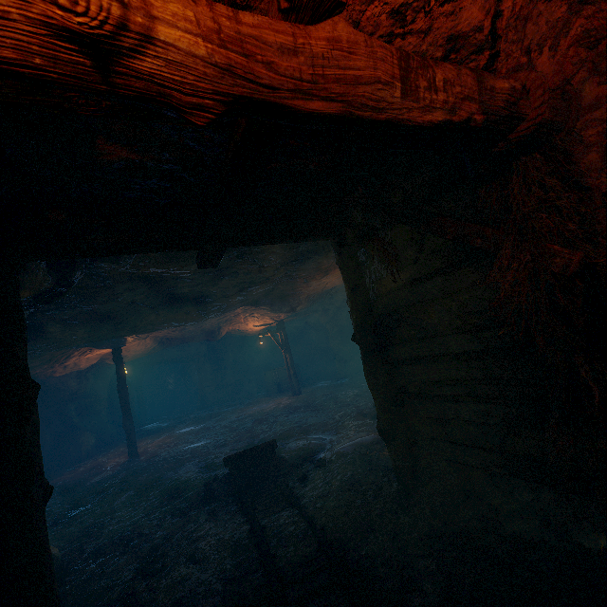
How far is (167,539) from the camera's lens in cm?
527

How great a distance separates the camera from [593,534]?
3027 mm

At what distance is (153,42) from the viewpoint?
0.99 meters

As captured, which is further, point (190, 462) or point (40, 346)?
point (190, 462)

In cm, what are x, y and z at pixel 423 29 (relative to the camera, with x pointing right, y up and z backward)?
(76, 173, -191)

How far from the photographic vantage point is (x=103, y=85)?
1.04 metres

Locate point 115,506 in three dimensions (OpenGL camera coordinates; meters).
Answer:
(-4.72, -5.10, -7.61)

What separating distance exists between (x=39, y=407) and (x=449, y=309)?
21.1 metres

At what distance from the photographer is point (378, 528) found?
412 cm

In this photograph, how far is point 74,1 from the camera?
0.83 m

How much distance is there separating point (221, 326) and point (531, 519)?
1624 cm

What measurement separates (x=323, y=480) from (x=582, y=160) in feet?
20.0

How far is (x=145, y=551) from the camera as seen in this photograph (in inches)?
199

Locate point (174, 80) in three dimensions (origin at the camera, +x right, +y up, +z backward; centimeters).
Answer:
(-46, 80, -109)

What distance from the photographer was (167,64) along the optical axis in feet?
3.43

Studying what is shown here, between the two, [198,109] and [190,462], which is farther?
[190,462]

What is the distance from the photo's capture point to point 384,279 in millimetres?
4398

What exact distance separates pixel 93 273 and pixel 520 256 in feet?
22.6

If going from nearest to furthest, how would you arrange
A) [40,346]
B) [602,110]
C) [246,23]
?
1. [246,23]
2. [602,110]
3. [40,346]

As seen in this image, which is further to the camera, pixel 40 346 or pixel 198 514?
pixel 40 346

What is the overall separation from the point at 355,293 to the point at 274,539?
379 cm

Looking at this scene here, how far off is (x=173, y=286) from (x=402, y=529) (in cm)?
702

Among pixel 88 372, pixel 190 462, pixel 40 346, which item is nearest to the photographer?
pixel 40 346
